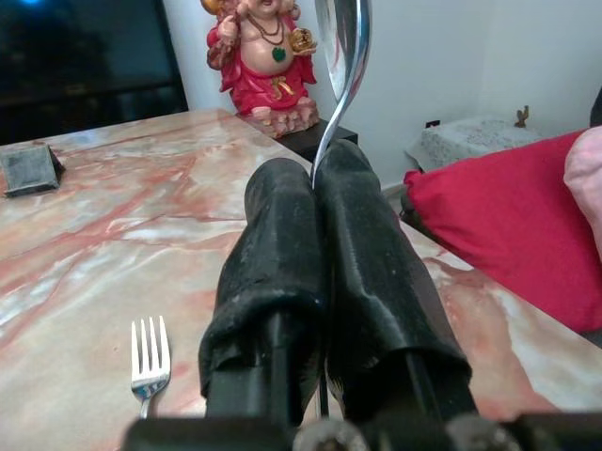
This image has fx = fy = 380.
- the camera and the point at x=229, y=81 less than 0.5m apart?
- no
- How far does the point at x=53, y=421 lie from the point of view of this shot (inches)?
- I'd estimate 7.4in.
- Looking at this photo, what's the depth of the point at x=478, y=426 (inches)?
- About 2.2in.
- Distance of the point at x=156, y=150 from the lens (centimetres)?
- It's roughly 63.1cm from the lens.
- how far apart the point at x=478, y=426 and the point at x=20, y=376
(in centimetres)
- My estimate is 25.1cm.
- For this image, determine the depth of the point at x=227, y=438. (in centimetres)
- Depth: 4.7cm.
